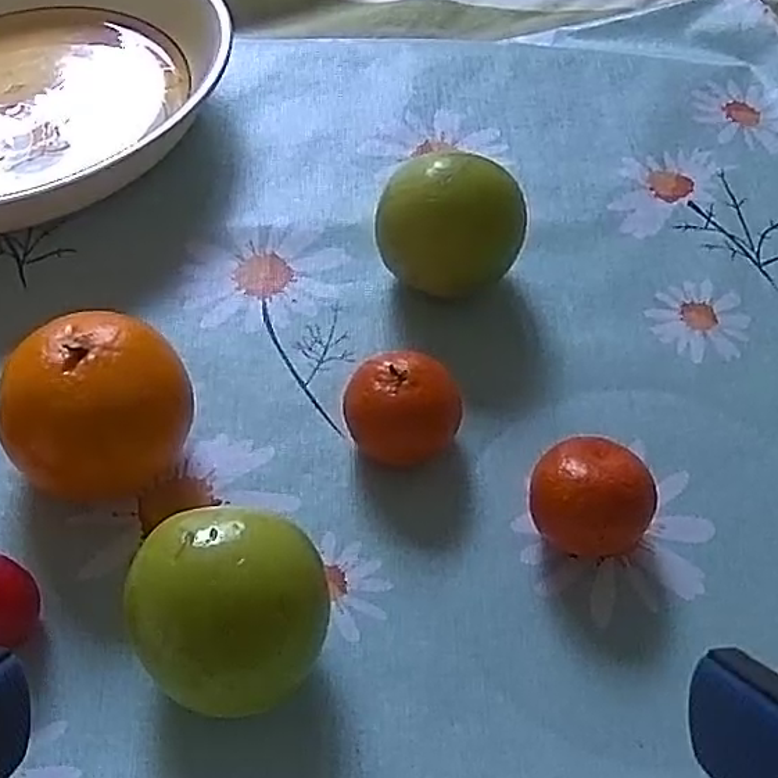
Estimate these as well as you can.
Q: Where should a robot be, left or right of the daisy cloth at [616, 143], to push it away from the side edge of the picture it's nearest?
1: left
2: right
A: 2
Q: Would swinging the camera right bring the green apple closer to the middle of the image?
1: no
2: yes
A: 1
